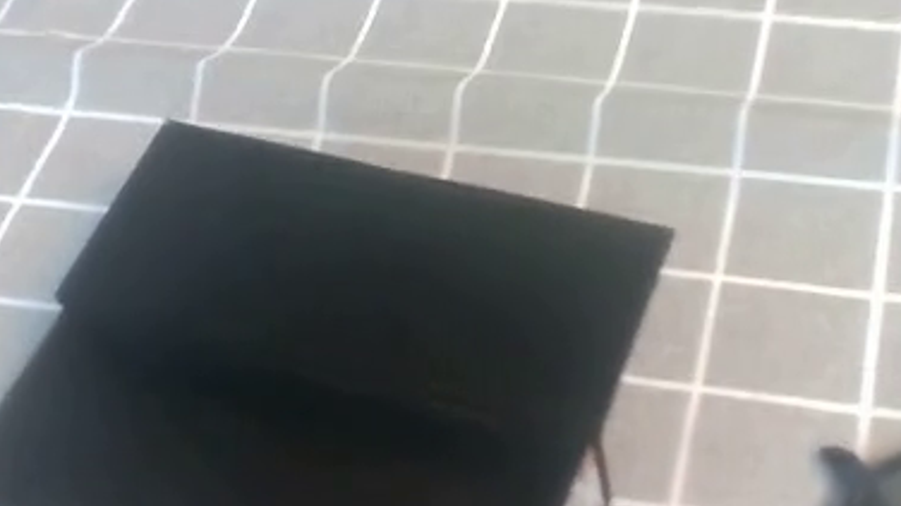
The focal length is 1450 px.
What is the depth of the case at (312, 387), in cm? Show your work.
Actual size: about 16.8 cm
Opposite edges: (58, 302), (611, 487)
Size in the image = sqrt((611 - 58)^2 + (487 - 302)^2) = 583 px
Depth = focal length * actual size / size in the image = 1450 * 16.8 / 583 = 41.8 cm
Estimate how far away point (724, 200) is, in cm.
47.3
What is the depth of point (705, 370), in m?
0.434
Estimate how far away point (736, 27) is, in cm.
52.1
